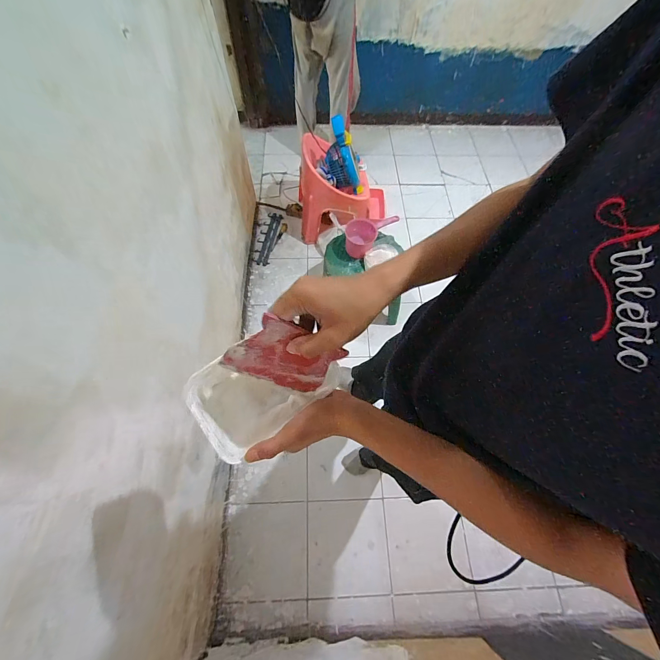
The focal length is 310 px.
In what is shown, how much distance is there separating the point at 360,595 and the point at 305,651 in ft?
0.769

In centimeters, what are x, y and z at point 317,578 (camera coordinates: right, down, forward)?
(-4.5, 85.8, 105.5)

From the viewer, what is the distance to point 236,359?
13.90 inches

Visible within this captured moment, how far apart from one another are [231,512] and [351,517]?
449 millimetres

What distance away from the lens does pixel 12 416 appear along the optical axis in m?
0.371

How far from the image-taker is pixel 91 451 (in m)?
0.481

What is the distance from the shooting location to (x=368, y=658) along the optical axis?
0.827 m

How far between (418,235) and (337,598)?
1.789 meters

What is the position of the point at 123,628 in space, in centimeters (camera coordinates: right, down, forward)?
(-37.3, 53.9, 55.1)

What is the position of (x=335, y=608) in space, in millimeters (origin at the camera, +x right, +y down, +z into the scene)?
(19, 925, 1015)

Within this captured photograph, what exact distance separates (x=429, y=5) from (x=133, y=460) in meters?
2.399

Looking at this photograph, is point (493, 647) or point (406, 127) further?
point (406, 127)

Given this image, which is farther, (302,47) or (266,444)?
(302,47)

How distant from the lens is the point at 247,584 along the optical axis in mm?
1031

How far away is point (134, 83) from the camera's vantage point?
771 mm

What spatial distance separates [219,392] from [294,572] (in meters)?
1.006

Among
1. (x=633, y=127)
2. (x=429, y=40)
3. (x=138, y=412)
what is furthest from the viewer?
(x=429, y=40)

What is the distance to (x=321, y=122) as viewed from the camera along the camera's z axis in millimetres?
2107

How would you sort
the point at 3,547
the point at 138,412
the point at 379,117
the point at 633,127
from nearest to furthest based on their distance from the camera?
1. the point at 633,127
2. the point at 3,547
3. the point at 138,412
4. the point at 379,117

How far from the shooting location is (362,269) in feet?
4.482

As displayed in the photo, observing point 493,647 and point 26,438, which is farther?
point 493,647

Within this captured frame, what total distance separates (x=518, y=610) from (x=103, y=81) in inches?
76.87

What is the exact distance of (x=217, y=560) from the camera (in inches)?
40.54
